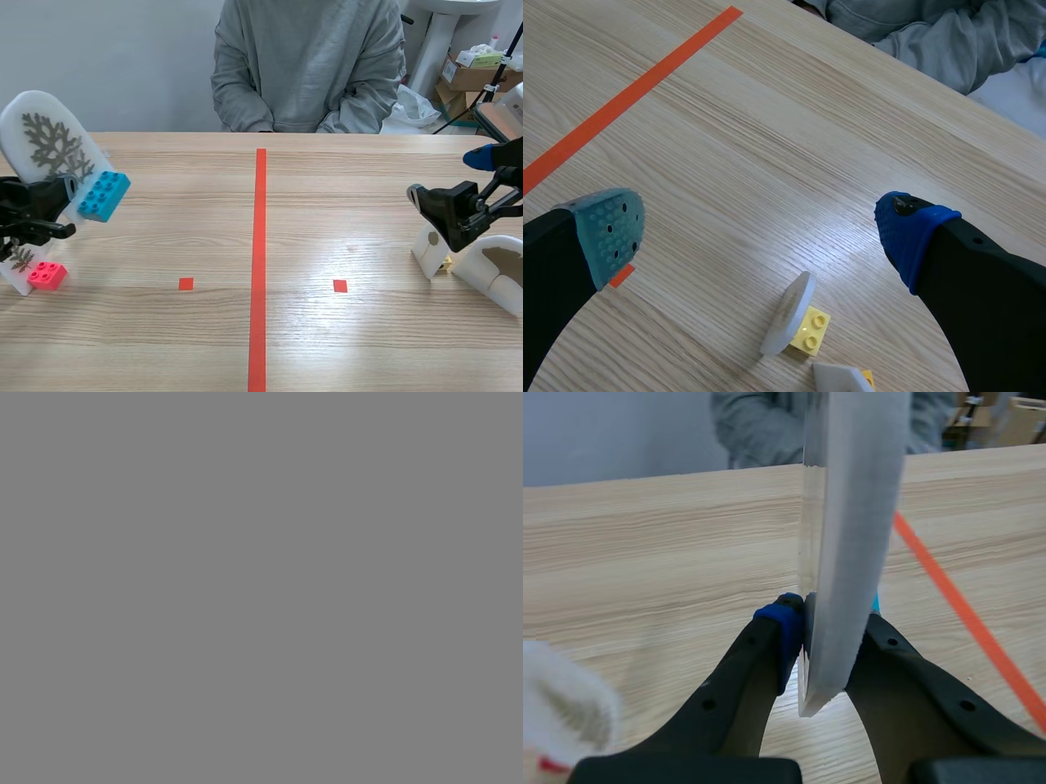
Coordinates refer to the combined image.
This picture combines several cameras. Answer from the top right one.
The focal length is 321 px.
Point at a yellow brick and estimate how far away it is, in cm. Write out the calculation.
Position in the image: (808, 331)
Edge pixels: (801, 351), (822, 311)
Size in the image = √((822 - 801)² + (351 - 311)²) = 45 px
Physical size ≈ 3.2 cm
Depth = focal length · physical size / size in the image = 321 · 3.2 / 45 = 22.8 cm
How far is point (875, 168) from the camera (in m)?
0.339
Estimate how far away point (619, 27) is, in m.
0.365
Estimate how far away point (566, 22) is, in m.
0.356
